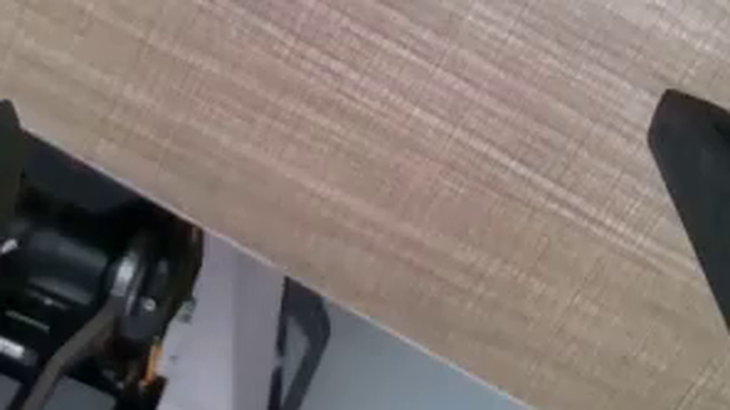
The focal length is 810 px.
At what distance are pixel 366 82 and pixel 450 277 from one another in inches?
2.65

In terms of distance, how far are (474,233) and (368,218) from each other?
3.3cm

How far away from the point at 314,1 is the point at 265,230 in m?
0.07

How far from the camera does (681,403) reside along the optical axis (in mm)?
271

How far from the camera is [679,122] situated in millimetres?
120

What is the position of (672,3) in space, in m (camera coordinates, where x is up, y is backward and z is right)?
(0.059, -0.244, 0.089)

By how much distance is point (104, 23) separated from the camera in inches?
9.67

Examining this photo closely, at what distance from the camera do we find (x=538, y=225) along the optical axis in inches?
10.18

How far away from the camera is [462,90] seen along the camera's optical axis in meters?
0.25

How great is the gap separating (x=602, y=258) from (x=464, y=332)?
4.8 cm

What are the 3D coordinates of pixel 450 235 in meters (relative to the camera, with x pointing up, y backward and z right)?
(-0.009, -0.259, 0.026)

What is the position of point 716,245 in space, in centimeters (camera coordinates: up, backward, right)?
(-0.5, -11.1, 4.5)

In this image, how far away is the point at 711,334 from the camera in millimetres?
266

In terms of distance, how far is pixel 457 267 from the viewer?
0.857 ft

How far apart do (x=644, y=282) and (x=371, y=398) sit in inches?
32.82

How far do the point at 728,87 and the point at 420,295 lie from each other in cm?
11.0

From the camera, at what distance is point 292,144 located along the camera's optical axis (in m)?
0.25

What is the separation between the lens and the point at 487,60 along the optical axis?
0.25m
